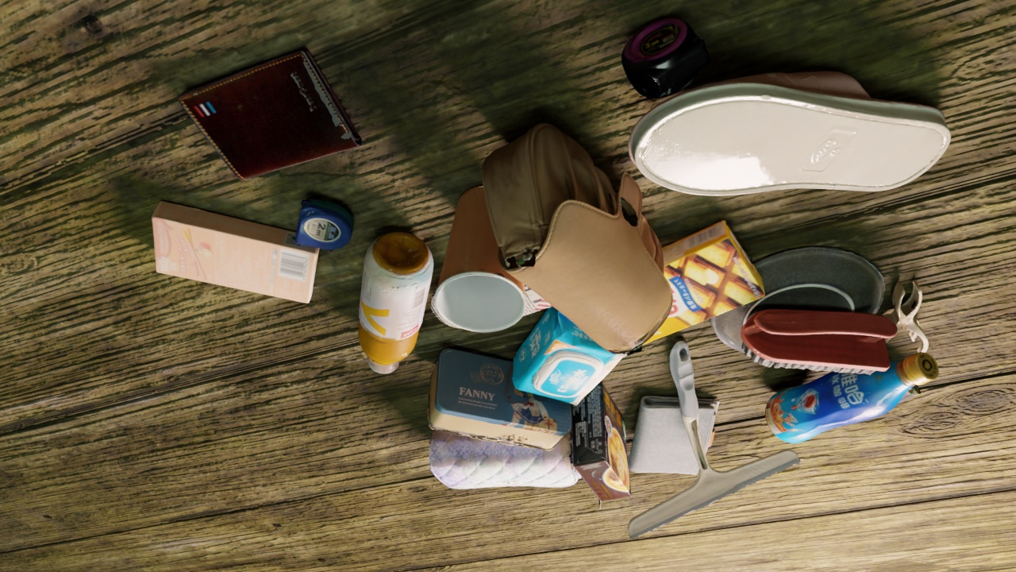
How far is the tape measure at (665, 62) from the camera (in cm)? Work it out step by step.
Edges: (633, 86), (694, 31)
Physical span ≈ 6.1 cm
Span in pixels = √((694 - 633)² + (86 - 31)²) = 82 px
Focal length ≈ 730 px
Distance from the camera = focal length × physical span / span in pixels = 730 × 6.1 / 82 = 54.3 cm
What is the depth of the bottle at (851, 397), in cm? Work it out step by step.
Edges: (767, 423), (939, 368)
Physical span ≈ 20.2 cm
Span in pixels = √((939 - 767)² + (423 - 368)²) = 181 px
Distance from the camera = focal length × physical span / span in pixels = 730 × 20.2 / 181 = 81.5 cm
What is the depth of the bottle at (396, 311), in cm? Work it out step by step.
Edges: (403, 231), (383, 374)
Physical span ≈ 15.1 cm
Span in pixels = √((403 - 383)² + (374 - 231)²) = 144 px
Distance from the camera = focal length × physical span / span in pixels = 730 × 15.1 / 144 = 76.5 cm
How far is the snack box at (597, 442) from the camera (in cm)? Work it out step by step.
Edges: (598, 385), (611, 500)
Physical span ≈ 14.6 cm
Span in pixels = √((611 - 598)² + (500 - 385)²) = 116 px
Distance from the camera = focal length × physical span / span in pixels = 730 × 14.6 / 116 = 91.9 cm
